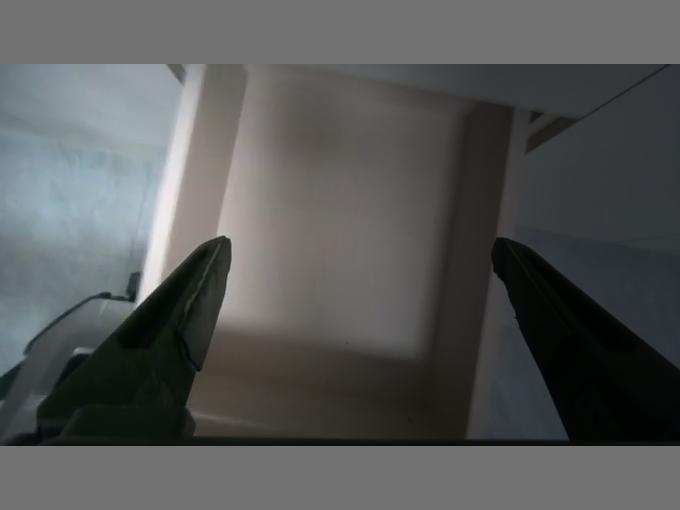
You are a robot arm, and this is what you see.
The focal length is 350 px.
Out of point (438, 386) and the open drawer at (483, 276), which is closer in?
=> the open drawer at (483, 276)
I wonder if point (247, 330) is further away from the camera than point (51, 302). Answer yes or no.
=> no
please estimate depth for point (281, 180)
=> 19 inches
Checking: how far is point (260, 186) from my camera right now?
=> 19 inches
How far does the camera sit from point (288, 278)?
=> 19 inches
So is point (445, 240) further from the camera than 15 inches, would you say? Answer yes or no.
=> yes
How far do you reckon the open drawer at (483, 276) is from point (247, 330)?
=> 12 inches
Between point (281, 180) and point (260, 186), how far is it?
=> 1 inch
